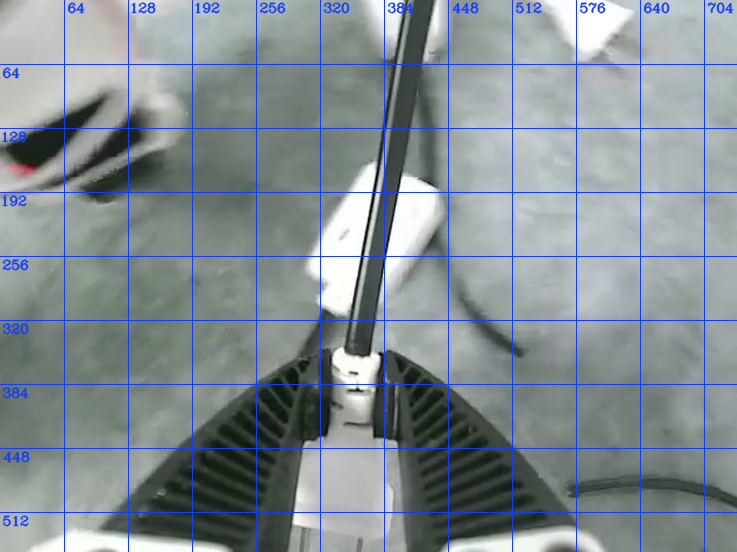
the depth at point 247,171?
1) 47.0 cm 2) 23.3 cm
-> 2
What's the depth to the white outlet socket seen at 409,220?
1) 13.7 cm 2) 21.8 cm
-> 2
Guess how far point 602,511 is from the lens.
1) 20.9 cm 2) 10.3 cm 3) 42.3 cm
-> 1
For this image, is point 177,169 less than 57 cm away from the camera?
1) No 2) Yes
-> 2
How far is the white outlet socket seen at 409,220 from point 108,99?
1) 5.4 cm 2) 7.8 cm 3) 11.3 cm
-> 3
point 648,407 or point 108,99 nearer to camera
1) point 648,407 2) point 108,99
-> 2
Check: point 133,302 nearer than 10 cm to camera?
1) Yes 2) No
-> 2
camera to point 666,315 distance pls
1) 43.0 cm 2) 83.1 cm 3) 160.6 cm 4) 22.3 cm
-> 4
